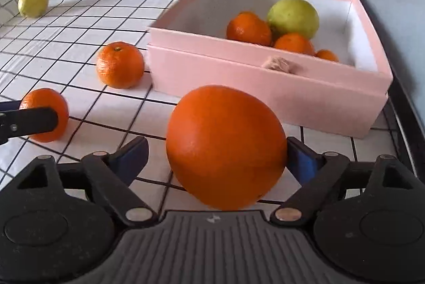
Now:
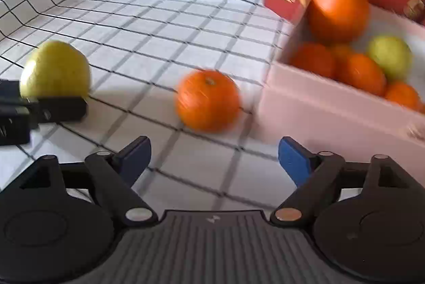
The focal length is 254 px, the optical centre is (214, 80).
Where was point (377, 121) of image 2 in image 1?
[236, 58]
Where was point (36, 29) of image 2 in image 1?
[0, 38]
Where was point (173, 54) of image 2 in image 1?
[104, 40]
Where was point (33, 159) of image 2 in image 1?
hidden
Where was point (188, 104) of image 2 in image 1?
[103, 69]
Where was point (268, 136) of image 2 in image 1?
[164, 86]
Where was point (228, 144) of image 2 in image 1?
[137, 97]
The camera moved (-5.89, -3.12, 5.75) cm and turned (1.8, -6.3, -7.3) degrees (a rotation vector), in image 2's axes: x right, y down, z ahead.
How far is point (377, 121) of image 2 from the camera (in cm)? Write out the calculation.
Same point in image 1: (236, 58)
Lens distortion: too large to triangulate
Estimated depth ~ 12.7 cm
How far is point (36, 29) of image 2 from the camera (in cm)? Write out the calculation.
Same point in image 1: (0, 38)
Lens distortion: too large to triangulate
Estimated depth ~ 31.1 cm
